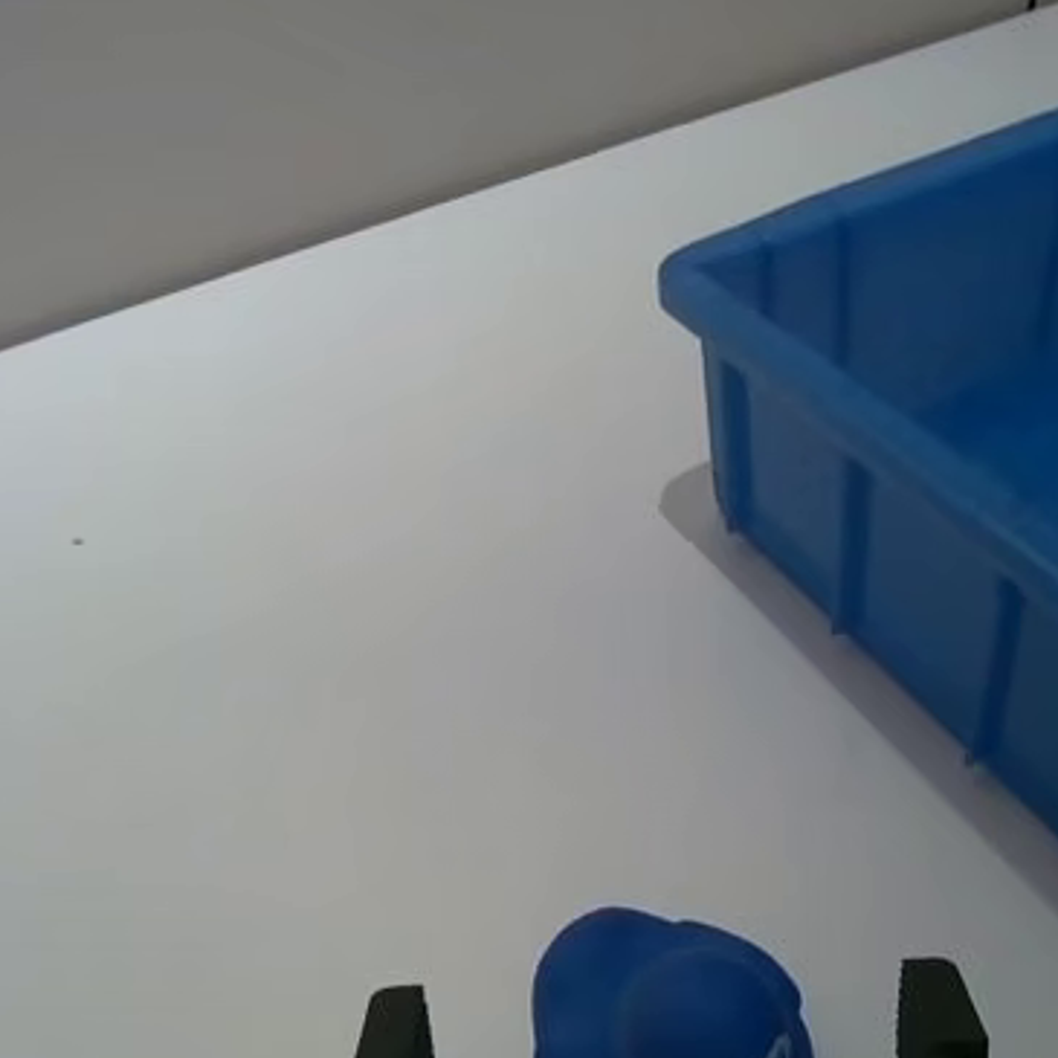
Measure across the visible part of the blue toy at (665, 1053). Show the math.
True size ≈ 4.3 cm
Edge pixels: (534, 1053), (810, 1053)
Apparent size = 810 − 534 = 276 px
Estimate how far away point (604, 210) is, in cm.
42.7
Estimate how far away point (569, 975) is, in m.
0.19
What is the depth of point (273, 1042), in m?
0.20
